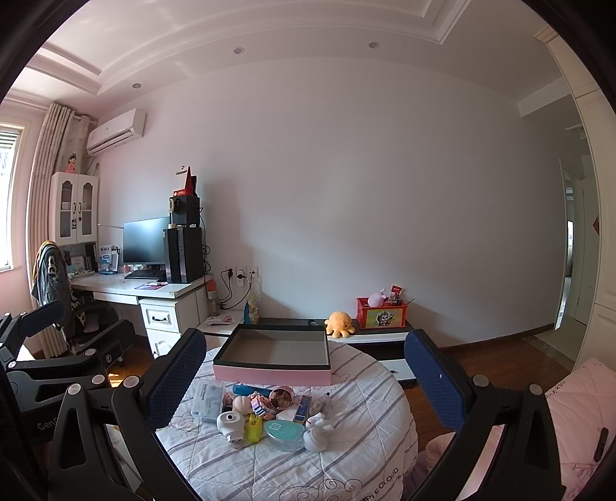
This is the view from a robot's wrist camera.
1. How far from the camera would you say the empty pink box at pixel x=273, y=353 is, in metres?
0.644
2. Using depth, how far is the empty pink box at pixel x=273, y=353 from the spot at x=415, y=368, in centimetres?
59.9
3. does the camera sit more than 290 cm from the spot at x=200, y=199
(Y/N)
N.
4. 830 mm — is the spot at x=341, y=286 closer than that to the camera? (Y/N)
N.
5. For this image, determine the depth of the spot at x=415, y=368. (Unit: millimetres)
99
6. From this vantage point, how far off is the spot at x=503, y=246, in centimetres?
156.6
